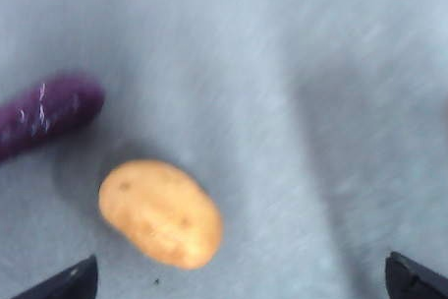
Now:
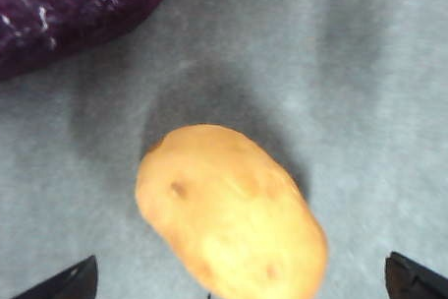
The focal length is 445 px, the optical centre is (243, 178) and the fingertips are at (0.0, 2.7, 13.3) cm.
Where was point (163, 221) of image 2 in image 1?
[119, 207]
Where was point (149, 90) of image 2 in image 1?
[100, 158]
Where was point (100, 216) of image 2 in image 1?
[77, 233]
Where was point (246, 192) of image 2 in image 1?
[164, 179]
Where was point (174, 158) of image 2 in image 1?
[120, 173]
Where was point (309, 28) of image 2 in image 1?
[187, 118]
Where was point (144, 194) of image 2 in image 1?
[105, 197]
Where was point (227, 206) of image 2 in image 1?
[154, 188]
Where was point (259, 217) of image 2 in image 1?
[173, 191]
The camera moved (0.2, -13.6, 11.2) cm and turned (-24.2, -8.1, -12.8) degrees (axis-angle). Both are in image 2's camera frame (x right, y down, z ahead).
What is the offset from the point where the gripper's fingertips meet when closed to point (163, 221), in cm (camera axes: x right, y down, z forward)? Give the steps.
Same point in image 1: (119, 207)
Lens distortion: small
Corrected for the turn = (119, 207) rotated by (24.2, 8.1, 12.8) degrees = (197, -8)
Disparity in y = -8 − 221 = -229 px
Pixels from centre = -8 − 178 = -186 px
Depth = (focal length × move down − pixels from centre × move ahead) / disparity = (445 × (-13.6) − (-186) × 11.2) / (-229) = (-6052 − (-2083.2)) / (-229) = -3968.8 / (-229) = 17.3 cm
Right of the camera = (x − centre x) × depth / focal length = (163 − 243) × 17.3 / 445 = -3.1 cm
Down from the camera = (y − centre y) × depth / focal length = (221 − 178) × 17.3 / 445 = 1.7 cm
From the fingertips = (right, down, depth) − fingertips = (-3.1, 1.7, 17.3) − (0.0, 2.7, 13.3) = (-3.1, -1.0, 4.0) cm
Would closing now pinch that exact spot? no
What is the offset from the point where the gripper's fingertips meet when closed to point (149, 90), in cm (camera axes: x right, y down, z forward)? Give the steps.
Same point in image 1: (100, 158)
Lens distortion: small
Corrected for the turn = (100, 158) rotated by (24.2, 8.1, 12.8) degrees = (184, -70)
Disparity in y = -70 − 90 = -160 px
Pixels from centre = -70 − 178 = -248 px
Depth = (focal length × move down − pixels from centre × move ahead) / disparity = (445 × (-13.6) − (-248) × 11.2) / (-160) = (-6052 − (-2777.6)) / (-160) = -3274.4 / (-160) = 20.5 cm
Right of the camera = (x − centre x) × depth / focal length = (149 − 243) × 20.5 / 445 = -4.3 cm
Down from the camera = (y − centre y) × depth / focal length = (90 − 178) × 20.5 / 445 = -4.1 cm
From the fingertips = (right, down, depth) − fingertips = (-4.3, -4.1, 20.5) − (0.0, 2.7, 13.3) = (-4.3, -6.8, 7.2) cm
Would closing now pinch that exact spot? no
